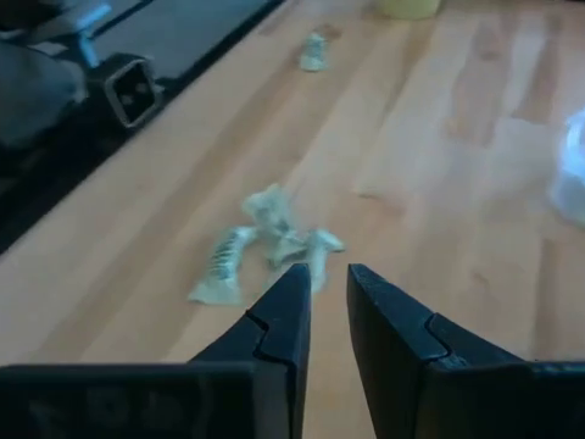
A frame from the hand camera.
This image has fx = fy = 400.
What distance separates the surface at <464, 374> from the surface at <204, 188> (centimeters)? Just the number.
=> 26.1
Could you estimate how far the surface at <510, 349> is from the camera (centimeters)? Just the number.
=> 21.2
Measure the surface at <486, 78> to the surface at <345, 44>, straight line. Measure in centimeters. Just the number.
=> 14.9
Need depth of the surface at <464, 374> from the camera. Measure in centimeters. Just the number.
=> 5.2
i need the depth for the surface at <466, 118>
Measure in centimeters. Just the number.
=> 33.8
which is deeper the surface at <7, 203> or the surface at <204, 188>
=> surface at <7, 203>
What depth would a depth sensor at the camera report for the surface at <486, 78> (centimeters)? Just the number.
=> 37.8
